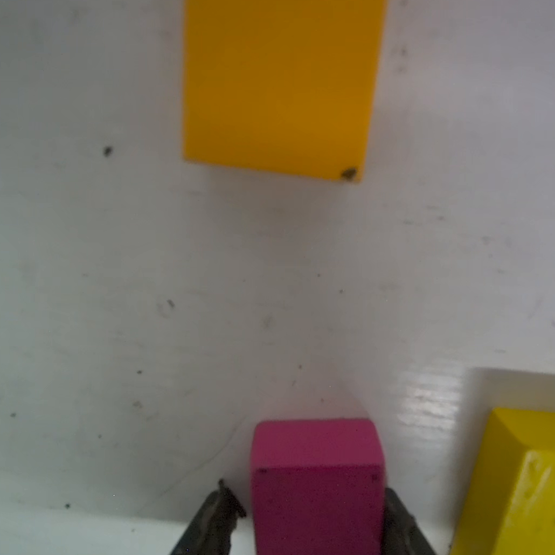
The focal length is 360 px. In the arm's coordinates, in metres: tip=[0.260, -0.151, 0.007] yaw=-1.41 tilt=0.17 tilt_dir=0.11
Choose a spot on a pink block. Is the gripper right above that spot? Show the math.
Pink block: at (317, 521)
Spot straight below the gripper: (305, 507)
Gap right in the picture ≈ 0.003 m
Gap up in the picture ≈ 0.012 m (measured parallel to the ground, though from here the point appears below the landing spot)
Picture right, in the arm's axes = (cos(yaw), sin(yaw)) = (cos(-1.41), sin(-1.41)) = (0.160, -0.987)
Picture up, in the arm's axes = (-sin(yaw), cos(yaw)) = (0.987, 0.160)
Move = gap right · picture right + gap up · picture up = 0.003 · (0.160, -0.987) + 0.012 · (0.987, 0.160) = (0.012, -0.001) m
Target = tip + move = (0.260, -0.151) + (0.012, -0.001) = (0.272, -0.152) m
Distance to move = √(0.012² + (-0.001)²) = 0.012 m
Lined up (within 0.02 m)? 0.012 < 0.02, so yes
